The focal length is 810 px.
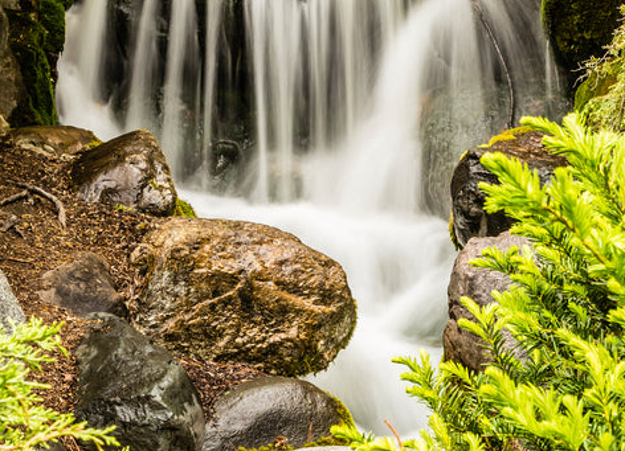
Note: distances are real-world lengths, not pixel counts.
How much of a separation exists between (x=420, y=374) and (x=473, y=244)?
5.17m

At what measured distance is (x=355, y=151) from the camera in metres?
9.62

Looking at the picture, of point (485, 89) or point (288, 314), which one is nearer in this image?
point (288, 314)

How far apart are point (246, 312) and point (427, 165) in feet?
11.9

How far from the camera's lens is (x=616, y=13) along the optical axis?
30.2ft

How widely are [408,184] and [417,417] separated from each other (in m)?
3.35

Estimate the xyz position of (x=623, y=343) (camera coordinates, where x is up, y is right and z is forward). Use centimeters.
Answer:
(-18, 47, 129)

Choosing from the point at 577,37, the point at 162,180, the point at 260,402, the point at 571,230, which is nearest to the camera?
the point at 571,230

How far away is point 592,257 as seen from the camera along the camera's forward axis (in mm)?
1333

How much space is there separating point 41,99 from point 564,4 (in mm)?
6108

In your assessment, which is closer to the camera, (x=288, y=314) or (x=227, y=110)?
(x=288, y=314)

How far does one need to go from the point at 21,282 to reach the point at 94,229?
43.1 inches

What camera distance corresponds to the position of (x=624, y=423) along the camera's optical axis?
1148 millimetres

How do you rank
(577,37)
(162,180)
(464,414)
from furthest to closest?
(577,37)
(162,180)
(464,414)

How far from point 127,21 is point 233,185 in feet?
8.06

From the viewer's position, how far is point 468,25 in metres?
9.75

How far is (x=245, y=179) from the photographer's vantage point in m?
9.53

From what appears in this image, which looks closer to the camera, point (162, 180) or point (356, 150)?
point (162, 180)

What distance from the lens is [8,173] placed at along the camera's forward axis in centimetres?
729

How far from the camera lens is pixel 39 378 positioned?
506 cm

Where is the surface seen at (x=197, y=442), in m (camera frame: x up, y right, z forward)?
(-1.46, -0.78, 5.44)

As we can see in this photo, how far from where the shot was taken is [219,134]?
9.72 meters

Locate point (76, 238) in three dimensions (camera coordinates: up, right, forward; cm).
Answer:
(-11, -206, 689)
